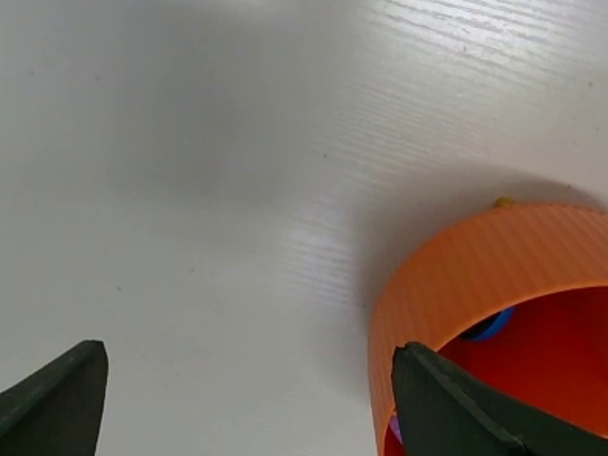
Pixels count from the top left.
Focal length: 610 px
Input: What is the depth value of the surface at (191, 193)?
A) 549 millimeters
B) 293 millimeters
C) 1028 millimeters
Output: B)
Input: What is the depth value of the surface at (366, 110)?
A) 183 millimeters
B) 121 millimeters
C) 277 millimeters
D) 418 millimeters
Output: C)
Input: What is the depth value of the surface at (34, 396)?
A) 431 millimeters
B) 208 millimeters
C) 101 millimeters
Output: C)
